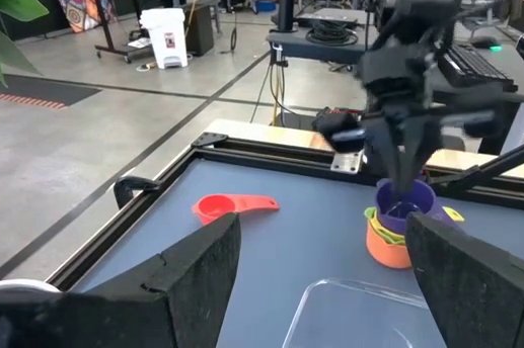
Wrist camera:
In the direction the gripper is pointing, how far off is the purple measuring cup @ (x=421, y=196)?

29.3 cm.

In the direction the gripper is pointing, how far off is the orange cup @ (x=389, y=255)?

26.8 cm.

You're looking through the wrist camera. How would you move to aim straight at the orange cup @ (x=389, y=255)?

Right 11.3 cm, down 19.7 cm.

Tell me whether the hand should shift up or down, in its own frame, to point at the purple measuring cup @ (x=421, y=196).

Down.

